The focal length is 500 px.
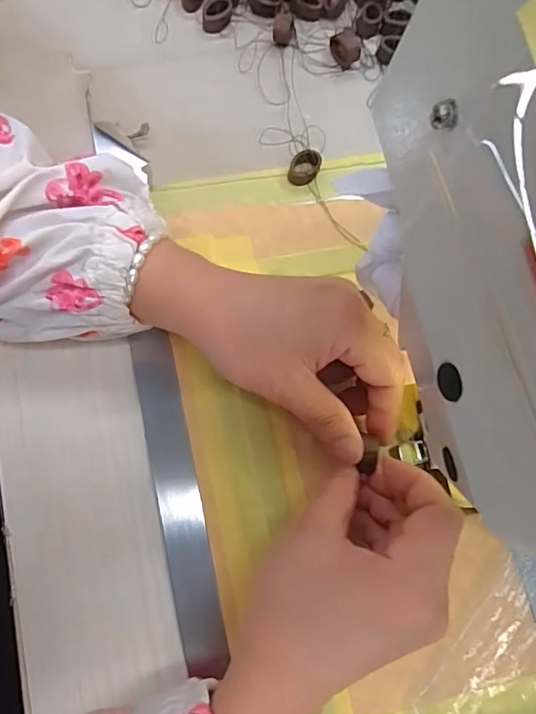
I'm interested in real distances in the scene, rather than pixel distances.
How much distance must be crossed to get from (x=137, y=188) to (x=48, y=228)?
0.050 m

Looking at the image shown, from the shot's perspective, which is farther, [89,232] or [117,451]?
[117,451]

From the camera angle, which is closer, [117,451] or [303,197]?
[117,451]

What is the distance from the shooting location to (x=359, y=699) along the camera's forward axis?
0.785ft

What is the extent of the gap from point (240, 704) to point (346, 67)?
354mm

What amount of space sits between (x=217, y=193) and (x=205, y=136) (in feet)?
0.122

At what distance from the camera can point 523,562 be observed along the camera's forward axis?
0.883ft

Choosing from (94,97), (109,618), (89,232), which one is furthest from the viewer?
(94,97)

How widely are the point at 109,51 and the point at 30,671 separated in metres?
0.353

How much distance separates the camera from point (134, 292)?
0.738 feet

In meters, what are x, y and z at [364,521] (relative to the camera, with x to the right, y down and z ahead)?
(0.045, 0.083, 0.249)

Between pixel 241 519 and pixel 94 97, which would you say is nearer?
pixel 241 519

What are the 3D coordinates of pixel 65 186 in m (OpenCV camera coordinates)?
(-0.088, -0.071, 0.211)

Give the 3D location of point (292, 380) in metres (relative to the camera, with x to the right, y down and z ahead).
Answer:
(0.009, 0.012, 0.231)

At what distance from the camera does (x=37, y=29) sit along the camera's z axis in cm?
31.4

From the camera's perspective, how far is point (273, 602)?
0.203 meters

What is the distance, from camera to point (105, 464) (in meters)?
0.257

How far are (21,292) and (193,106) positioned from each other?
0.165m

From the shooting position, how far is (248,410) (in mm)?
271

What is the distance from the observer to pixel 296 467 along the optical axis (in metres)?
0.267

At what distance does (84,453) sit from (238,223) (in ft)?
0.515

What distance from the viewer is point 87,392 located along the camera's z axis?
0.866ft

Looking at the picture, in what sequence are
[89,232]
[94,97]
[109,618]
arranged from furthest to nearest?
[94,97] > [109,618] > [89,232]
